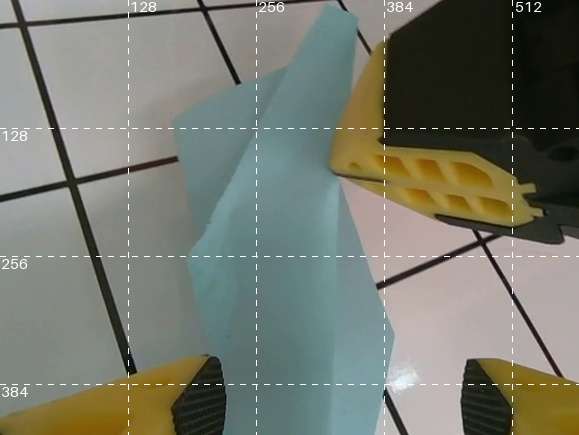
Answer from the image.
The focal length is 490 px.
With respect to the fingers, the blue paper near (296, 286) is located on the left.
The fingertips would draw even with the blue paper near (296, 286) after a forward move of 6.3 cm.
